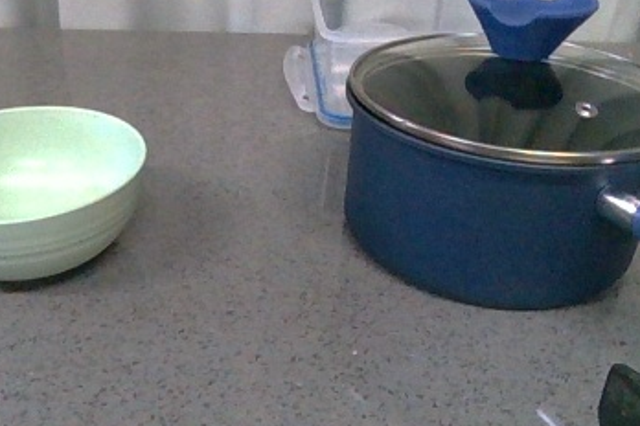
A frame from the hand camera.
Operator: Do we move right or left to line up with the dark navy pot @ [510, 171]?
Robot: Horizontally, the dark navy pot @ [510, 171] is offset from the gripper to the right.
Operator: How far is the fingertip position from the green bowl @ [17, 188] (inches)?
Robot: The green bowl @ [17, 188] is located 14.4 inches from the end effector's fingertips.
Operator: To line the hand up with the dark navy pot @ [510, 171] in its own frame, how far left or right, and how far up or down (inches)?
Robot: To line the gripper up with the dark navy pot @ [510, 171] in its own frame, it should move 4.6 inches right and 2.9 inches down.
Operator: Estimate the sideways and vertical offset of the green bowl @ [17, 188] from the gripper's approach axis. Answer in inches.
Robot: The in-plane displacement from the gripper axis to the green bowl @ [17, 188] amounts to 5.3 inches left and 5.3 inches down.
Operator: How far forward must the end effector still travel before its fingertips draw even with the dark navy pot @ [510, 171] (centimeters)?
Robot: To be level with the dark navy pot @ [510, 171], the gripper must still advance 21.1 centimeters.
